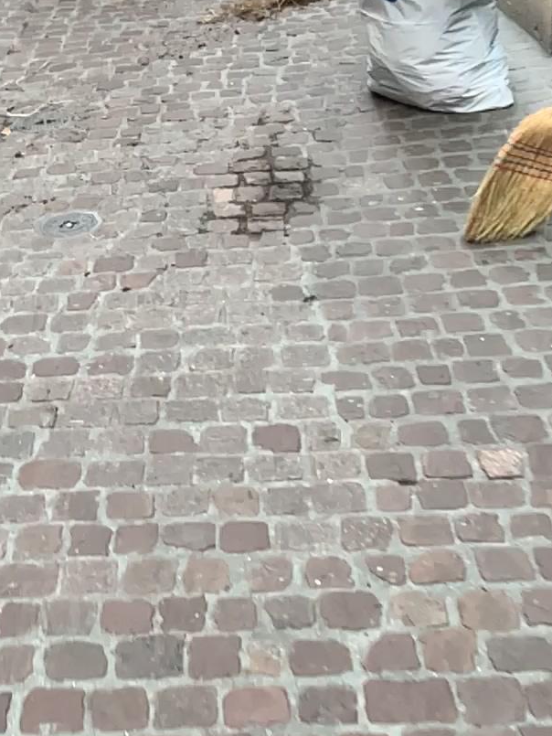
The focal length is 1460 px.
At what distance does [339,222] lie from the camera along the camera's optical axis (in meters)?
3.99

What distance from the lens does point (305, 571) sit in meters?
2.61

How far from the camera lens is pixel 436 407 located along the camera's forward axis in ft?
10.1

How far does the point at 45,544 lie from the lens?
2.71m

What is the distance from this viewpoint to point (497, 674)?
7.80 ft

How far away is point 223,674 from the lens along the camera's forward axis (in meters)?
2.38

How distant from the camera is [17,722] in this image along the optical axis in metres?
2.29

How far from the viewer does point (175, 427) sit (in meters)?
3.06

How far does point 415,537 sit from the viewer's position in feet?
8.83

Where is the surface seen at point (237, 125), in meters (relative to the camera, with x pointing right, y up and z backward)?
(-0.12, 0.78, -4.70)
